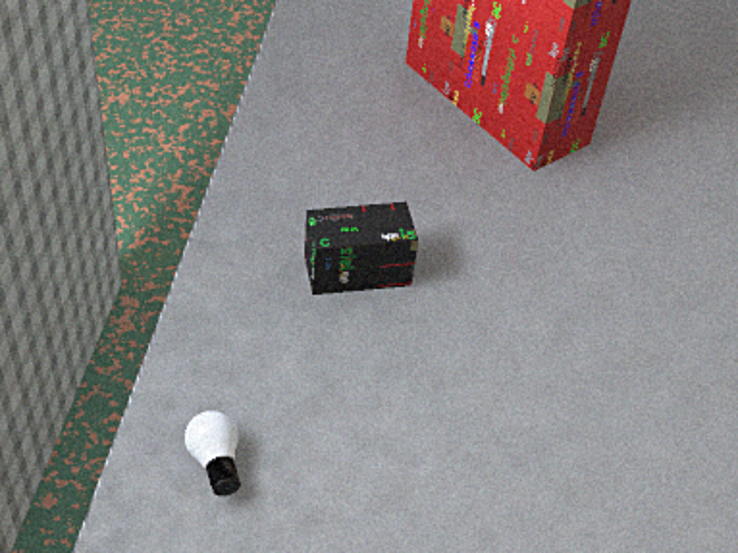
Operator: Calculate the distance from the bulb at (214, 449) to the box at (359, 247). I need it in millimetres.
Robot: 172
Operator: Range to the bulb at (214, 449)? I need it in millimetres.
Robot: 652
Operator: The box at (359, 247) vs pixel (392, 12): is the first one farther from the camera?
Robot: Nope
